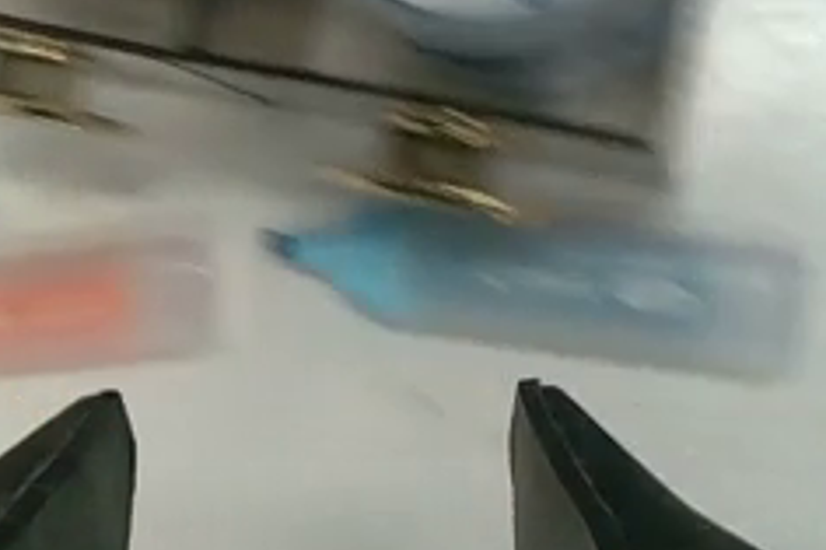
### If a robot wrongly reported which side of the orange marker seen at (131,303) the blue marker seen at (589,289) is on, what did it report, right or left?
left

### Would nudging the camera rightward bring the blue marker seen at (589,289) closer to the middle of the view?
yes

